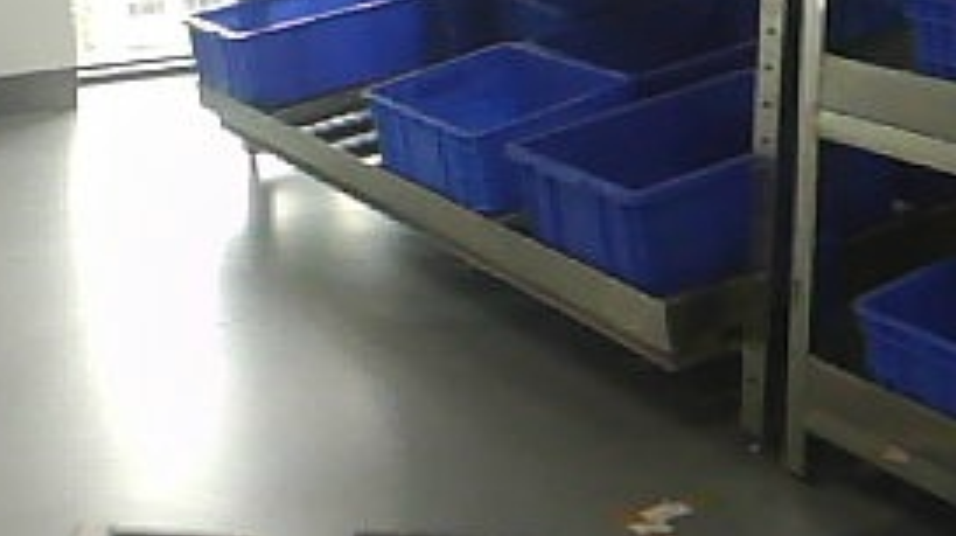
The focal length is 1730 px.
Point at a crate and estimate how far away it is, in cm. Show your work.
Position in the image: (421, 141)
Edge pixels: (386, 167), (631, 85)
Size in pixels = √((631 - 386)² + (167 - 85)²) = 258 px
Real size ≈ 43.0 cm
Distance from the camera = focal length × real size / size in pixels = 1730 × 43.0 / 258 = 288.3 cm
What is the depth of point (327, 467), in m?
2.339
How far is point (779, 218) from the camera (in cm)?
221.1
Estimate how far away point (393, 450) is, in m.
2.394
